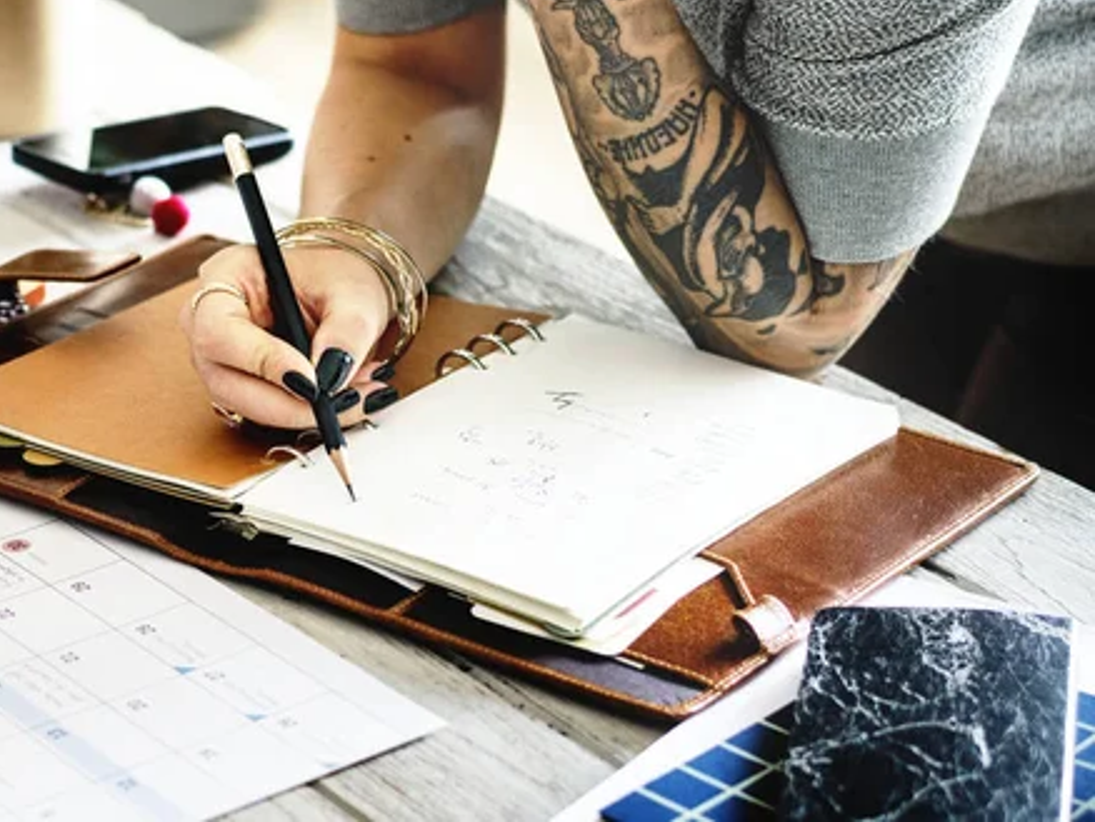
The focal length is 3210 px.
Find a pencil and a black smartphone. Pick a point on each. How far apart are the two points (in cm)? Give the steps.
Pencil: at (283, 296), depth ≈ 108.0 cm
Black smartphone: at (151, 151), depth ≈ 127.9 cm
Difference across the image ≈ 7.9 cm
Depth difference = 127.9 - 108.0 = 19.9 cm
Total distance = √(difference across the image² + depth difference²) = √(7.9² + 19.9²) = 21.4 cm
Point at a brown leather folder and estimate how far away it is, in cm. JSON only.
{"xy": [643, 678], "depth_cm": 95.6}
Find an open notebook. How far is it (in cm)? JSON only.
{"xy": [471, 460], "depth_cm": 103.7}
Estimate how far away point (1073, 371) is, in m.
1.30
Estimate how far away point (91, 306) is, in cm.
116.4
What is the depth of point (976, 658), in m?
0.93
